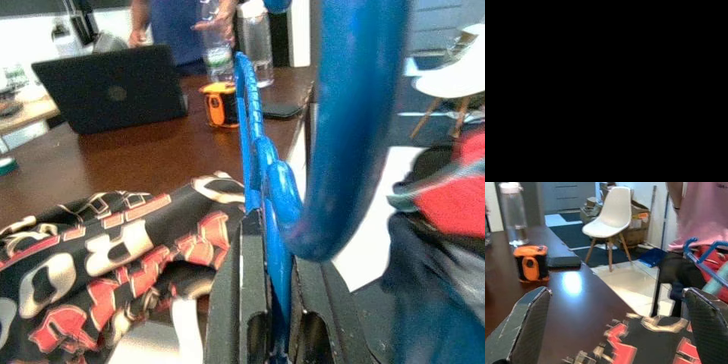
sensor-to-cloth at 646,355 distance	28.5 centimeters
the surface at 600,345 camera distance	38.5 centimeters
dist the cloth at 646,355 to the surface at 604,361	5.7 centimeters
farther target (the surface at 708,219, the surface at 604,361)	The surface at 708,219
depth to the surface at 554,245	89.7 centimeters
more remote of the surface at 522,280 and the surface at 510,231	The surface at 510,231
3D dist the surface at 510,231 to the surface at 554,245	18.2 centimeters
